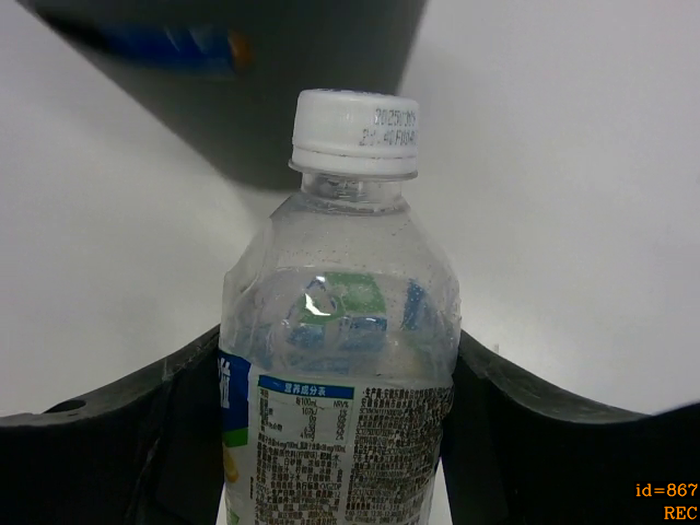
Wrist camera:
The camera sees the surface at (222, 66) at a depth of 16 cm.
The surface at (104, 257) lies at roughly 33 cm from the camera.
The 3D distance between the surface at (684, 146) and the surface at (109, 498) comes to 44 cm.
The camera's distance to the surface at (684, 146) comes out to 35 cm.
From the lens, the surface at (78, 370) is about 33 cm away.
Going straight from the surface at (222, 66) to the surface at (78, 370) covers 28 cm.
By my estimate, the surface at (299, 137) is 10 cm from the camera.
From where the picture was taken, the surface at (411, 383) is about 9 cm away.
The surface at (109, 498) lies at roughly 7 cm from the camera.
